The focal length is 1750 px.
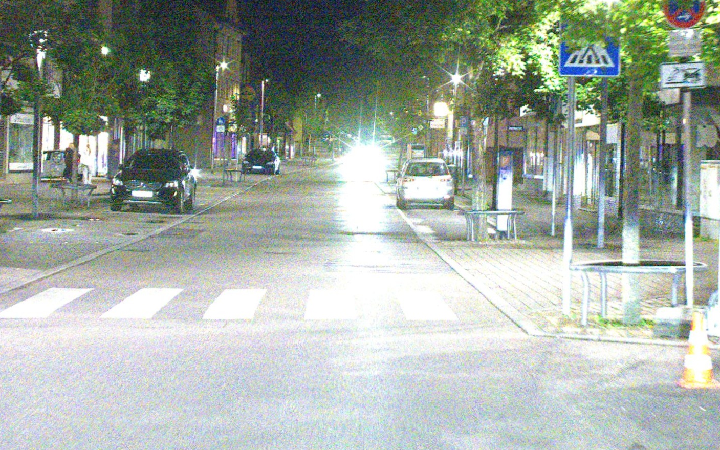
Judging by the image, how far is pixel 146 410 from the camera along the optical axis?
36.3ft

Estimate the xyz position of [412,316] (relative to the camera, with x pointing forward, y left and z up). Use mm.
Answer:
(17805, -533, -923)

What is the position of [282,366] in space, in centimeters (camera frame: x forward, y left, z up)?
(1348, 59, -108)

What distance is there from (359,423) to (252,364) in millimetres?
3087

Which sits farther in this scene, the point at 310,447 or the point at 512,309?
the point at 512,309

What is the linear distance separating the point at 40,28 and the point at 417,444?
80.1 ft

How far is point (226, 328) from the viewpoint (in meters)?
16.4

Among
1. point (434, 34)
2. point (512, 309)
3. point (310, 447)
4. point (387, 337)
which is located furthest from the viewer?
point (434, 34)

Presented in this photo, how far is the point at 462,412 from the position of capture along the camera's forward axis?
11.0m

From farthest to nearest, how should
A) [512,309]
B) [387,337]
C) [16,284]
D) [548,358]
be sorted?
[16,284] > [512,309] > [387,337] > [548,358]

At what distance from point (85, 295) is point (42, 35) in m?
14.6

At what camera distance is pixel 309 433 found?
1004 centimetres

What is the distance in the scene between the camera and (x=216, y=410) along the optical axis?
11.1 metres

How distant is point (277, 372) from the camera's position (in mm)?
12843

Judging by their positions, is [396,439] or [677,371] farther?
[677,371]

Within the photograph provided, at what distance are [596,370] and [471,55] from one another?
64.9 feet

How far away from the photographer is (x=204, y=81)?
6908cm

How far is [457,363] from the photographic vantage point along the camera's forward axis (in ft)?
44.9

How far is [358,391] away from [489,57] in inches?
919

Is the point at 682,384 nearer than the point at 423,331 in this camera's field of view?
Yes

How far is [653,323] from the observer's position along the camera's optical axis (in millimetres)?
16234

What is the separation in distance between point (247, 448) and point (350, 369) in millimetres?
3576

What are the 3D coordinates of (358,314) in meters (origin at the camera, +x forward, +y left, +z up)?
(18.23, 0.01, -0.92)
